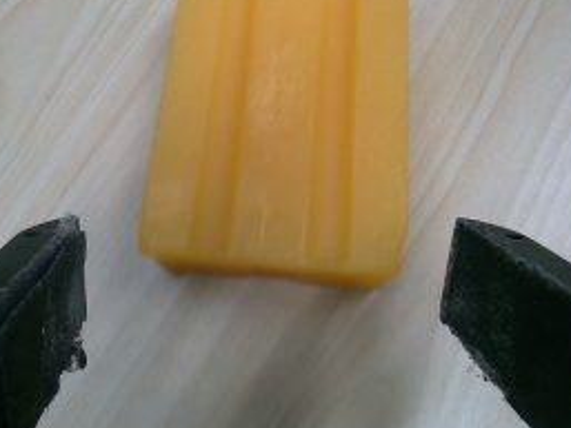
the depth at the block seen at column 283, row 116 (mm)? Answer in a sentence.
Seen from the camera, the block seen at column 283, row 116 lies at a depth of 137 millimetres.
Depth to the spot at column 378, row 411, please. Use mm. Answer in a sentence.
Along the camera's viewing axis, the spot at column 378, row 411 is 141 millimetres out.
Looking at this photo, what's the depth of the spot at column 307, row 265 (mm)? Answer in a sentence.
Measured from the camera, the spot at column 307, row 265 is 126 millimetres away.
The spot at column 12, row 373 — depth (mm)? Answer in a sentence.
The depth of the spot at column 12, row 373 is 63 millimetres.
